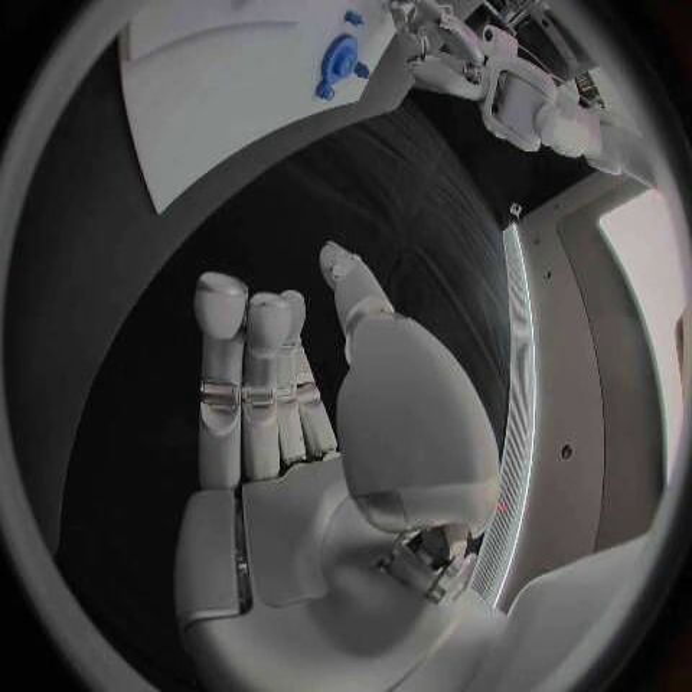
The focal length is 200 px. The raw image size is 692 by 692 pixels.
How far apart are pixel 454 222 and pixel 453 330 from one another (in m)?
0.778

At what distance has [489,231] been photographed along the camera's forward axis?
5.292 ft

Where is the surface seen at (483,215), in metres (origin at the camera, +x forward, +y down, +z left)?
(1.626, -1.147, -1.584)

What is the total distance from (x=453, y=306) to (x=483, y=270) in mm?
692

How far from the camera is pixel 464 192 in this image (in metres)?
1.505

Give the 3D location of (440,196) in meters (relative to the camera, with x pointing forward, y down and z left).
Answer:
(1.222, -0.917, -0.773)

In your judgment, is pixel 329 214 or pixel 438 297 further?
pixel 438 297

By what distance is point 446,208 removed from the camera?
1221 millimetres

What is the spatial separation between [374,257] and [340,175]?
1.305ft

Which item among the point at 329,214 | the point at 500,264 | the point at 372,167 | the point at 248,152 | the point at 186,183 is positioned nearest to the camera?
the point at 186,183

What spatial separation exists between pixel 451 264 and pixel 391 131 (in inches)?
38.78

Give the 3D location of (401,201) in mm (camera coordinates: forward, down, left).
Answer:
(991, -675, -359)

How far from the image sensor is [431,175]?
49.11 inches

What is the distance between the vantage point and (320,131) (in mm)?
276

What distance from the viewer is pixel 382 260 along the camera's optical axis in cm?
83.5

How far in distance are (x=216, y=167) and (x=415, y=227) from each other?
1089 millimetres

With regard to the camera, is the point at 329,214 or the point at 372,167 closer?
the point at 329,214

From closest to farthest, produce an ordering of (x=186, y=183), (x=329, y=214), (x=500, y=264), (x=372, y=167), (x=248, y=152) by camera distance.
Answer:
(x=186, y=183)
(x=248, y=152)
(x=329, y=214)
(x=372, y=167)
(x=500, y=264)

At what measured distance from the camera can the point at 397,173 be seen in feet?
3.400

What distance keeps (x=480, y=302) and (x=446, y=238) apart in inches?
17.91

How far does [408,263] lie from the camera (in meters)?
0.908

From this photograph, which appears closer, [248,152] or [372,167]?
[248,152]

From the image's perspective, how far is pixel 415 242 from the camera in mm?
965
